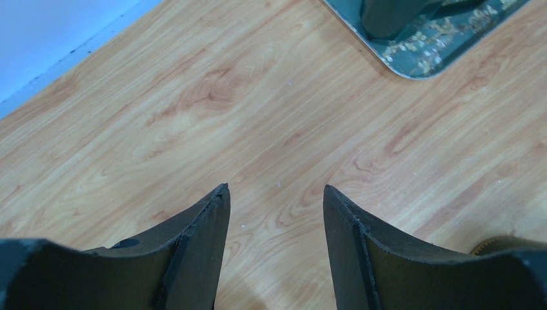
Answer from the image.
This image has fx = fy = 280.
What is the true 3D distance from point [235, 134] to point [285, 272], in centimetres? 17.4 centimetres
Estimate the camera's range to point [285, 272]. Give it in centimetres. 31.8 centimetres
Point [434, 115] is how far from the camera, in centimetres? 33.0 centimetres
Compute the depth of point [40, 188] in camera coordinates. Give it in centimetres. 35.1 centimetres
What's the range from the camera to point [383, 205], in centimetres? 32.0 centimetres
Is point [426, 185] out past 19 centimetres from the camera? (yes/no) Yes
